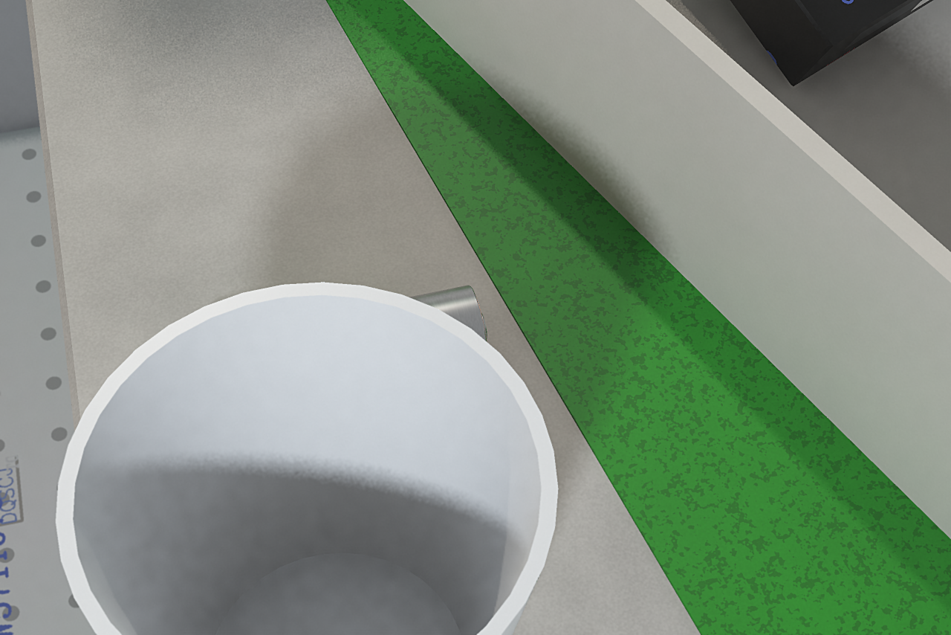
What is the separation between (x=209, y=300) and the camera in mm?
441

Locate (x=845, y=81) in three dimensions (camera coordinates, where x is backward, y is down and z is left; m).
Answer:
(-0.478, -0.064, -0.101)

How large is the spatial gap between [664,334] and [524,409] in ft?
0.391

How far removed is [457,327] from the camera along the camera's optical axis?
332 mm

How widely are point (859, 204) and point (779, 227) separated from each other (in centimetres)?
3.3

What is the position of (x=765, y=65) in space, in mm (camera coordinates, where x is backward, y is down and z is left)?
(-481, -69, -80)

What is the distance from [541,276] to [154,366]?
139 mm

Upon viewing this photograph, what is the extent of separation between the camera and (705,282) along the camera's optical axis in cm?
43.7

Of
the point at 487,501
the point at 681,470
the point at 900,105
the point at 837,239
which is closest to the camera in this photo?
the point at 487,501

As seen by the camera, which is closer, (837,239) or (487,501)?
(487,501)

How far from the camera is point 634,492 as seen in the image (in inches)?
16.11

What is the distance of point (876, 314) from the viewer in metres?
0.380

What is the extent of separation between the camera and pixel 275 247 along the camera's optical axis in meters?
0.450

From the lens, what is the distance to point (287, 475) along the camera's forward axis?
374 mm

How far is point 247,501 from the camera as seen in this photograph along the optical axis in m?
0.374

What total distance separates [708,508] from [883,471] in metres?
0.043

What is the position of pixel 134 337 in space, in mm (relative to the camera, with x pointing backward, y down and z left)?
(-435, 5, 84)

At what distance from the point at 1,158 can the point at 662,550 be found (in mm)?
1387

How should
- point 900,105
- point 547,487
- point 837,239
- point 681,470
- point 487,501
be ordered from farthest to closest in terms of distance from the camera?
point 900,105, point 681,470, point 837,239, point 487,501, point 547,487

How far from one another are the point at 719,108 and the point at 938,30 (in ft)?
0.423

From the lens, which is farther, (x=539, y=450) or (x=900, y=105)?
(x=900, y=105)

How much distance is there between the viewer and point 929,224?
45.0cm

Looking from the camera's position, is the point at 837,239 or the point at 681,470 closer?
the point at 837,239
